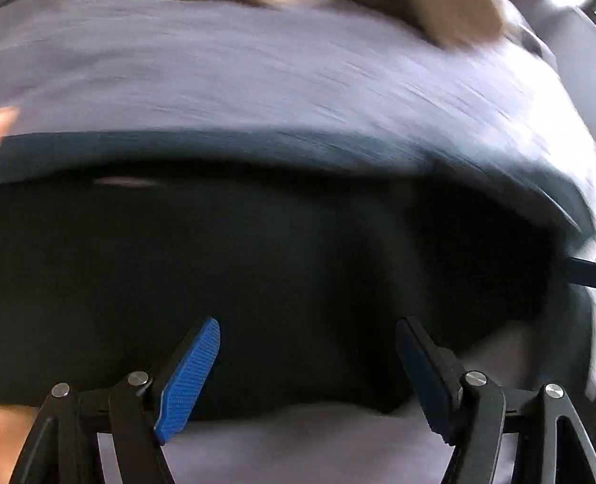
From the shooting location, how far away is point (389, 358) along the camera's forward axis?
170mm

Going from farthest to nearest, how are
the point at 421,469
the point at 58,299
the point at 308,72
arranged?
the point at 308,72, the point at 421,469, the point at 58,299

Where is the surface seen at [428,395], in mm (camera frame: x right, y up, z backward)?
(40, -48, -75)

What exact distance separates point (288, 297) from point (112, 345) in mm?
109

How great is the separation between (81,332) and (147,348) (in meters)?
0.043

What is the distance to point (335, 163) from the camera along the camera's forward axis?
20.9 centimetres

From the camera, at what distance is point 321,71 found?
24.8 cm

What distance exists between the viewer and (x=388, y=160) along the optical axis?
226mm

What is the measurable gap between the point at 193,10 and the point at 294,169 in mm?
255

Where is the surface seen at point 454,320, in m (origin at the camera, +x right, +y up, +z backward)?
(0.116, -0.059, -0.190)

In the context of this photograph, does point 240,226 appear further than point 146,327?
Yes

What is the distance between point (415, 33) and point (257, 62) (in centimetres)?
28.2

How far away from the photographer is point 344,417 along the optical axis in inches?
6.55

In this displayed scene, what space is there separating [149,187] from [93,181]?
1.66 inches

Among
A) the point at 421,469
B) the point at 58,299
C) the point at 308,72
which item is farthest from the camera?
the point at 308,72

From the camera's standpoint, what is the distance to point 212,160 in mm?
182

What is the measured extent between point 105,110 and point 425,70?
0.350 metres

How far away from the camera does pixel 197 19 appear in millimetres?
238

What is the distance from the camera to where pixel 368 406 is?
0.160 metres

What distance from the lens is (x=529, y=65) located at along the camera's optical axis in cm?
46.8

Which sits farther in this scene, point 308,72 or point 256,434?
point 308,72

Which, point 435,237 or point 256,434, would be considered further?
point 435,237

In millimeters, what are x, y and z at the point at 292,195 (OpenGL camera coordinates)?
(-4, 31, -193)
